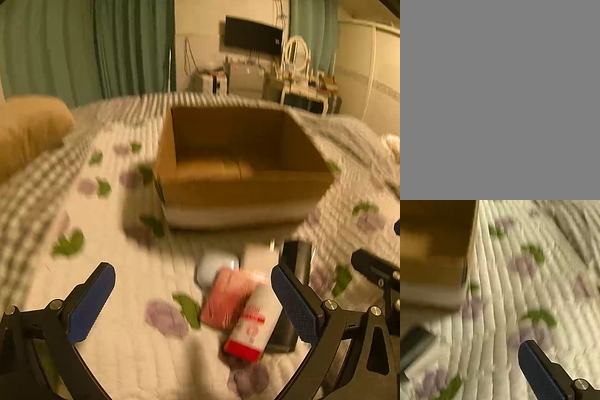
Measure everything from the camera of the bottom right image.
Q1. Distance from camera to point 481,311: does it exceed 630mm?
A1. No

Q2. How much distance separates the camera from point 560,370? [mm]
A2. It's about 89mm away.

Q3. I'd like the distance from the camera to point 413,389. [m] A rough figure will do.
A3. Depth: 0.20m.

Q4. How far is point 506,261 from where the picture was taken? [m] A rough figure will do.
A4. Roughly 0.32m.

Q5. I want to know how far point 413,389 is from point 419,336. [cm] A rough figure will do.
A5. Roughly 6cm in a straight line.

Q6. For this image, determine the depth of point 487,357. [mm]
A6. About 206mm.

